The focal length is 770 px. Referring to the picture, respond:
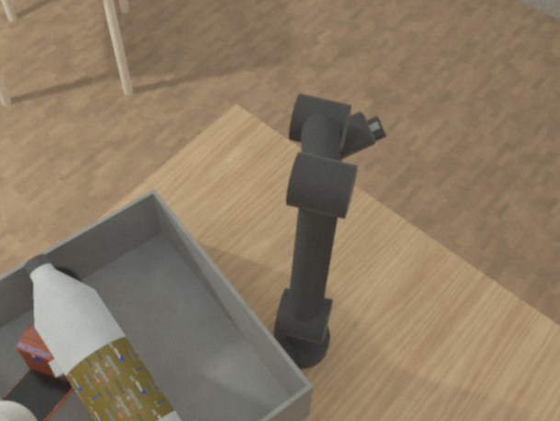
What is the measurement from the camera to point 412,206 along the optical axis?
2.265 m

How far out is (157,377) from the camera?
1153mm

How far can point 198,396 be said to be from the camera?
1138 mm

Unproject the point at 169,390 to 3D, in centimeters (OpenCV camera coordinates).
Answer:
(-16.4, 26.6, 114.2)

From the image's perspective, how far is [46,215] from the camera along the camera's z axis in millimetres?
2230

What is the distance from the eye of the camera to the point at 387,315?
121.7 centimetres

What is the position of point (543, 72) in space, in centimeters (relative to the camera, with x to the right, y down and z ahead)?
(89.8, -46.9, 257.0)

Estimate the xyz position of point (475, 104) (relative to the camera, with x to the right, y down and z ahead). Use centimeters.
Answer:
(64.1, -34.6, 248.6)

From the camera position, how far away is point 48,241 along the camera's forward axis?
2.183 m

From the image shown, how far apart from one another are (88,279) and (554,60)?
1952 millimetres

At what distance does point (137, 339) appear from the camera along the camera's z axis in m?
1.186

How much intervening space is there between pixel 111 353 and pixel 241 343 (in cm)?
26.5

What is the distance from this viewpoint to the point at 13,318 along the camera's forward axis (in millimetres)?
1198

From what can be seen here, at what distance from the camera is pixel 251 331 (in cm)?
112.8

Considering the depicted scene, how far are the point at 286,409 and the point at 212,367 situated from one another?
18.1 cm

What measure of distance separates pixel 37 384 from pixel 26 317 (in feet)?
0.388

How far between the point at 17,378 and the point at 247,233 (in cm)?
42.2
